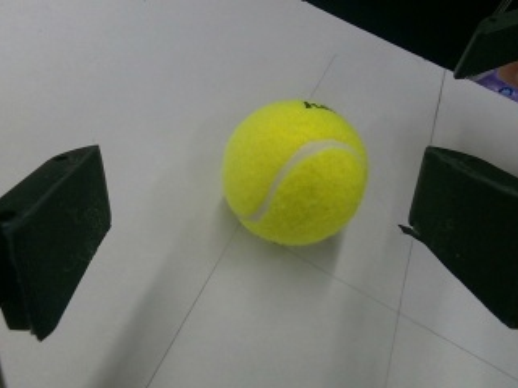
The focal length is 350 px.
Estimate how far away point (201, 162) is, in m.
0.20
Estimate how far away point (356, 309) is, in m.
0.17
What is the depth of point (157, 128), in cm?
20.4
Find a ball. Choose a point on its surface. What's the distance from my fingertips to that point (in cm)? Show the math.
Where the fingertips would meet: pixel (253, 178), depth ≈ 10.8 cm
Ball: pixel (295, 172), depth ≈ 13.4 cm
Forward = object depth − fingertip depth = 13.4 − 10.8 = 2.6 cm
Right of the fingertips ≈ 1.7 cm
Down from the fingertips ≈ -0.4 cm
Distance = √(forward² + right² + down²) = √(2.6² + 1.7² + (-0.4)²) = 3.1 cm
